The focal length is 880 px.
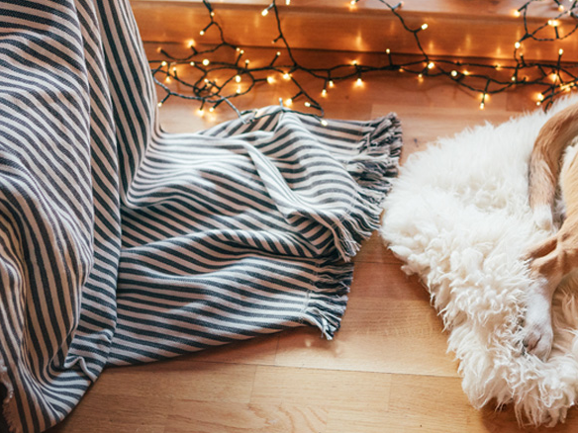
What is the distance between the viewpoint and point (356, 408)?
1985mm

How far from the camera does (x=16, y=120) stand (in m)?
1.85

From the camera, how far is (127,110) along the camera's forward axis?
2304mm

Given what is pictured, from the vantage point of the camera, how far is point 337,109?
2689 mm

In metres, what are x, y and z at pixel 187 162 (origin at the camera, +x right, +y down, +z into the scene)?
(-0.27, -0.15, 2.46)

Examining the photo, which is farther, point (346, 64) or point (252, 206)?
point (346, 64)

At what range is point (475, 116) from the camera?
8.53 ft

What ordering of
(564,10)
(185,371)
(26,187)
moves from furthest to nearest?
(564,10)
(185,371)
(26,187)

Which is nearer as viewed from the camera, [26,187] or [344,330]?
[26,187]

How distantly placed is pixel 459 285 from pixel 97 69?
987mm

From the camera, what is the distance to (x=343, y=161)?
2.45m

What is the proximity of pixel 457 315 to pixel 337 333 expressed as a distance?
30 centimetres

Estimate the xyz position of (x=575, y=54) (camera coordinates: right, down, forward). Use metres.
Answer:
(0.89, -0.51, 2.65)

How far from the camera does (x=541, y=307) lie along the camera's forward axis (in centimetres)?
198

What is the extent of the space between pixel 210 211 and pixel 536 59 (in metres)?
1.15

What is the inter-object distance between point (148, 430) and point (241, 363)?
0.84ft

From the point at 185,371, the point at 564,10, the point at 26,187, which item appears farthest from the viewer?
the point at 564,10

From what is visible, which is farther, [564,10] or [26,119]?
[564,10]

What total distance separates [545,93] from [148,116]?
3.85 ft

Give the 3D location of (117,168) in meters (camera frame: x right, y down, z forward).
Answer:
(-0.42, -0.12, 2.25)

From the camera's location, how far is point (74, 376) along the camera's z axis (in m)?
2.09

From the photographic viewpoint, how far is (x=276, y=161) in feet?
8.08

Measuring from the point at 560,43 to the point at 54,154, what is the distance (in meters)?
1.56
